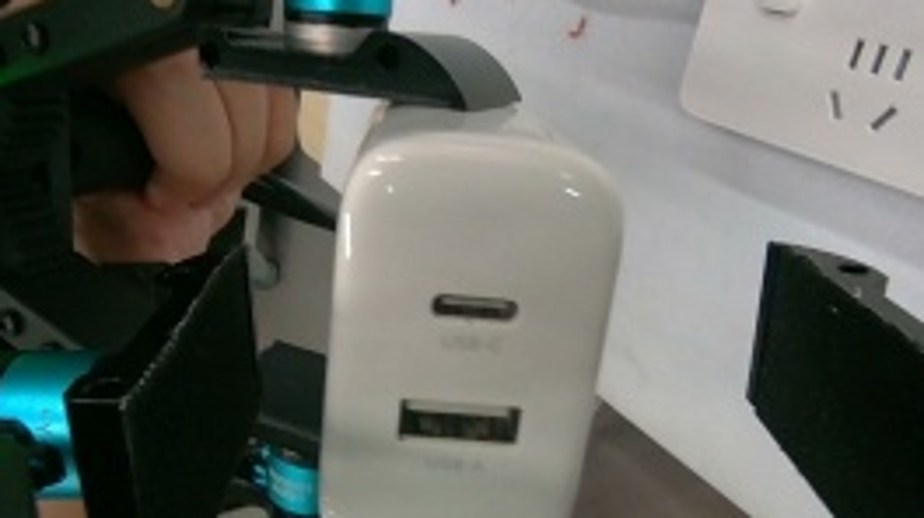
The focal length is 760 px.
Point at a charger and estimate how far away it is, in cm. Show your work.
Location: (474, 355)
Edge pixels: (329, 330), (598, 349)
Apparent span = sqrt((598 - 329)^2 + (349 - 330)^2) = 270 px
Real span: about 2.2 cm
Depth = focal length * real span / apparent span = 760 * 2.2 / 270 = 6.2 cm
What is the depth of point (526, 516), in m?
0.07
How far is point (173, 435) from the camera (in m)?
0.09
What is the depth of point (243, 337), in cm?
11.0
